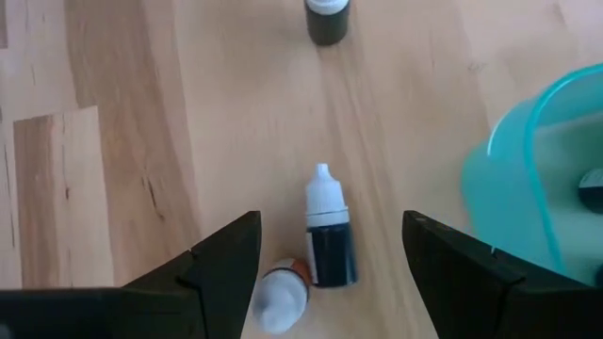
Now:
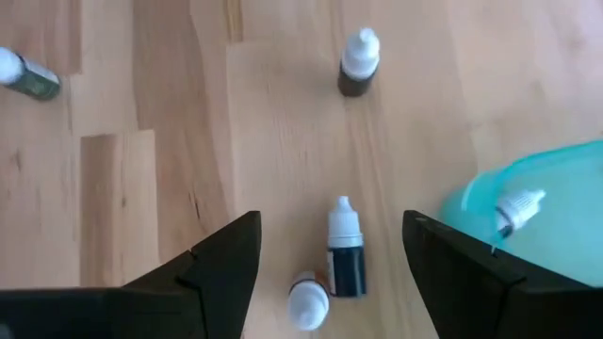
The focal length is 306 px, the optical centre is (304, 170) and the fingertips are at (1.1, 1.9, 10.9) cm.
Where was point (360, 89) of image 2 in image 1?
[335, 34]
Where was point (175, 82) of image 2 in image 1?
[117, 46]
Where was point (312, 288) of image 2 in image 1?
[284, 278]
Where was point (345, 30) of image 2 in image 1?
out of view
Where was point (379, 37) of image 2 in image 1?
out of view
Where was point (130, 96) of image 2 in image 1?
[66, 68]
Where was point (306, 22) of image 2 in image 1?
out of view
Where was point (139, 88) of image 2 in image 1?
[76, 58]
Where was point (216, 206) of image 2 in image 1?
[173, 190]
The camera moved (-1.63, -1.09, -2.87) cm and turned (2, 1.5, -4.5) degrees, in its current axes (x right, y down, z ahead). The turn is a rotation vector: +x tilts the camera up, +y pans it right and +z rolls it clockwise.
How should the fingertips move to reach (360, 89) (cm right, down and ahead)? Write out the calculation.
Match in image 1: (335, 34)
Lens distortion: small
Without the rotation = (335, 34) rotated by (-2, -1.5, 4.5) degrees = (337, 49)
Shift in y = 49 − 89 = -40 px
Pixels from centre = 49 − 170 = -121 px
Depth = (focal length × move down − pixels from centre × move ahead) / shift = (306 × (-1.09) − (-121) × (-2.87)) / (-40) = (-333.54 − 347.27) / (-40) = -680.81 / (-40) = 17.0 cm
Right of the camera = (x − centre x) × depth / focal length = (360 − 304) × 17.0 / 306 = 3.1 cm
Down from the camera = (y − centre y) × depth / focal length = (89 − 170) × 17.0 / 306 = -4.5 cm
From the fingertips = (right, down, depth) − fingertips = (3.1, -4.5, 17.0) − (1.1, 1.9, 10.9) = (2.0, -6.4, 6.1) cm
Is that point where the fingertips would close? no
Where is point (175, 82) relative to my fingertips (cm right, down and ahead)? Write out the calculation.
Match in image 1: (117, 46)
Lens distortion: small
Without the rotation = (117, 46) rotated by (-2, -1.5, 4.5) degrees = (119, 42)
Shift in x = 119 − 175 = -56 px
Pixels from centre = 119 − 304 = -185 px
Depth = (focal length × move right − pixels from centre × move ahead) / shift = (306 × (-1.63) − (-185) × (-2.87)) / (-56) = (-498.78 − 530.95) / (-56) = -1029.73 / (-56) = 18.4 cm
Right of the camera = (x − centre x) × depth / focal length = (175 − 304) × 18.4 / 306 = -7.8 cm
Down from the camera = (y − centre y) × depth / focal length = (82 − 170) × 18.4 / 306 = -5.3 cm
From the fingertips = (right, down, depth) − fingertips = (-7.8, -5.3, 18.4) − (1.1, 1.9, 10.9) = (-8.9, -7.2, 7.5) cm
Is that point where the fingertips would close? no
